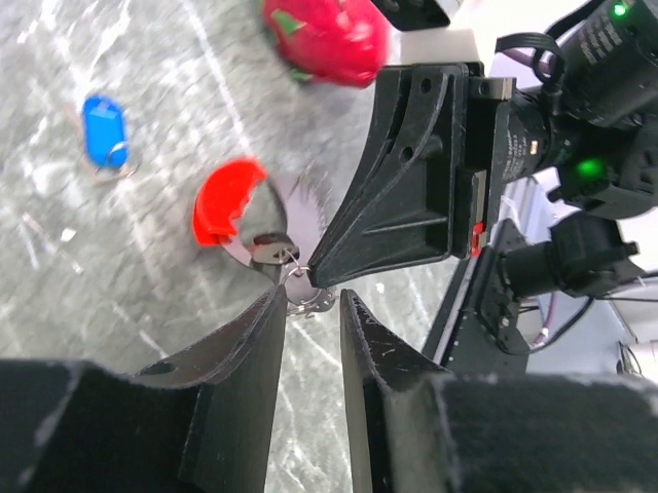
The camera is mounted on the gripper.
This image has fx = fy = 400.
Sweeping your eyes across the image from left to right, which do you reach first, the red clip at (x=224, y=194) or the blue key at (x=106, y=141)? The blue key
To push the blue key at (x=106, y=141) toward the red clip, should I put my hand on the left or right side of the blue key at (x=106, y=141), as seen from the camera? Left
